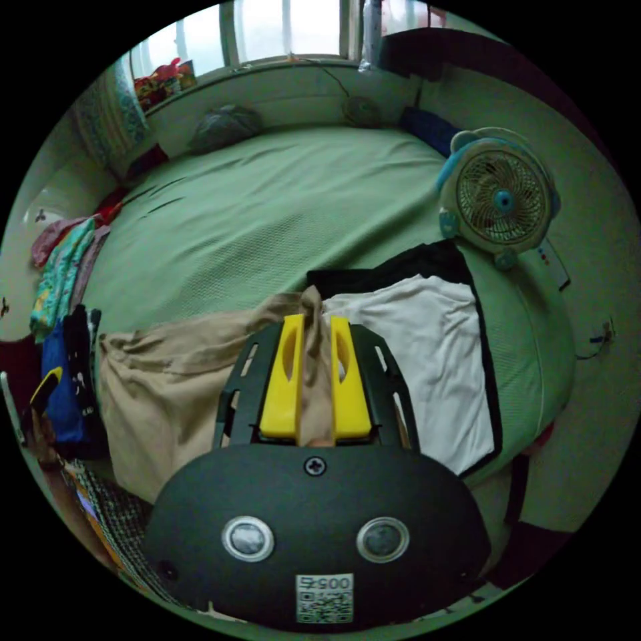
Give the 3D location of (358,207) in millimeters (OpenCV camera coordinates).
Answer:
(86, -283, 395)

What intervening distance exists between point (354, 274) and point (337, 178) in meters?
0.391

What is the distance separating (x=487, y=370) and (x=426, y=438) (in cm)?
17.2

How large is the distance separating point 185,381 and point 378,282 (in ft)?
1.198

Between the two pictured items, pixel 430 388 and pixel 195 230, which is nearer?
pixel 430 388

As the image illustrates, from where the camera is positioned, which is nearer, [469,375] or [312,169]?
[469,375]

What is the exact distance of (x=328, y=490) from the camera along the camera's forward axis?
3.9 centimetres

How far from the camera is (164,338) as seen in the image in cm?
29.4

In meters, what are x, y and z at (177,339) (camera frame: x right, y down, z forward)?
(-0.279, 0.029, 0.294)

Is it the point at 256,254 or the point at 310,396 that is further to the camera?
the point at 256,254

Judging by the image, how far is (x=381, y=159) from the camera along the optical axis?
517mm

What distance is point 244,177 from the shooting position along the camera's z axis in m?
0.495

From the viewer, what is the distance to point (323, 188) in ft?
1.421

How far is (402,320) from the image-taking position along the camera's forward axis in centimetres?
26.7

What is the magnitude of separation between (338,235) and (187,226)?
1.396 feet

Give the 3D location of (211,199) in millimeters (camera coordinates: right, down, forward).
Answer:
(-352, -395, 450)

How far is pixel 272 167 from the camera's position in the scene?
512 mm

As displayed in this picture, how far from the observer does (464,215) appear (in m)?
0.320

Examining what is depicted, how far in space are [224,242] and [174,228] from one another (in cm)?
24.0

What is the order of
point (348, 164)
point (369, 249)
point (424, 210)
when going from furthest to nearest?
point (348, 164) → point (424, 210) → point (369, 249)

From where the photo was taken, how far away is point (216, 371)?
26.9cm

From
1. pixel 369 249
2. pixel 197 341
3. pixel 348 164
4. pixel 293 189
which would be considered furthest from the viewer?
pixel 348 164

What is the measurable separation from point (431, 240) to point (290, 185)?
0.415m
